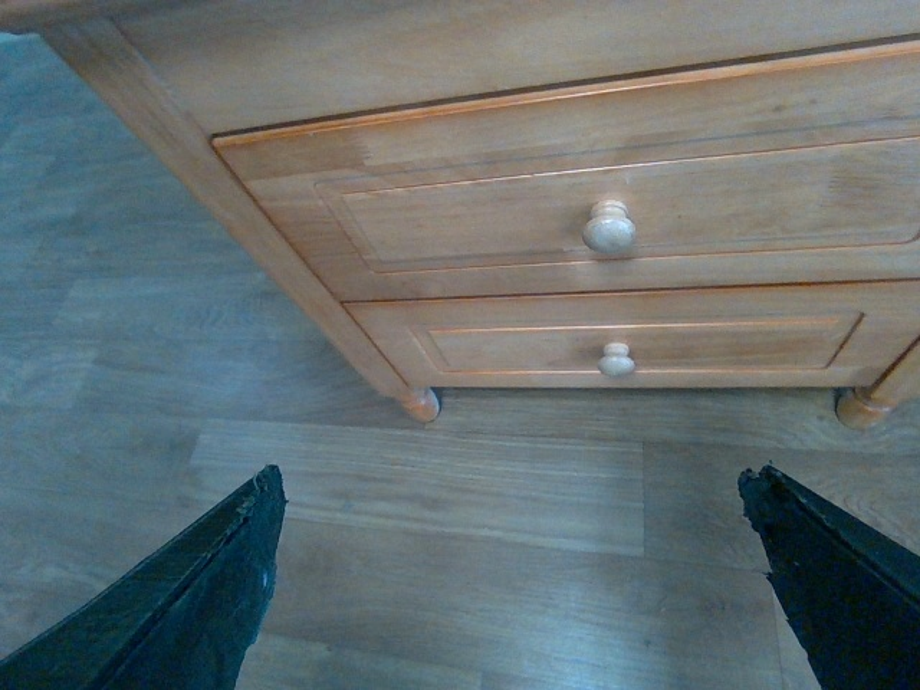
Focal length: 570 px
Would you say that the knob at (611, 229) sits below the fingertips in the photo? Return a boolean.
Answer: False.
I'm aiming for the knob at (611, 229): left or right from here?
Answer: Right.
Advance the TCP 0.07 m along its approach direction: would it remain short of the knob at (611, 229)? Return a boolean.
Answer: True
